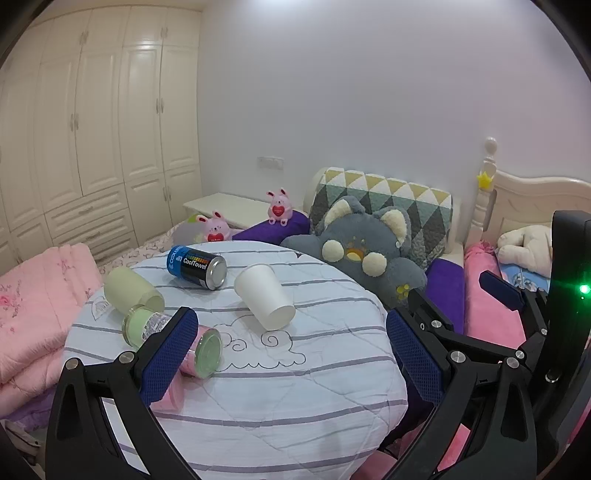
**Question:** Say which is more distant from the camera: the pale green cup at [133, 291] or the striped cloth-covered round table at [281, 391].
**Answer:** the pale green cup

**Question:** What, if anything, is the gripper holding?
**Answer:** The gripper is not holding anything, as its jaws are open and apart.

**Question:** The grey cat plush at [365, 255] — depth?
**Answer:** around 0.839 m

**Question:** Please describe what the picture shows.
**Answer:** The picture shows a bedroom in which an open black gripper faces a round table covered with a striped cloth and holding cups, a can and a jar-like container, with plush toys, pink bedding and white wardrobes around it.

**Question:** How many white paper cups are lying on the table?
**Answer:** There is one white paper cup lying on the table.

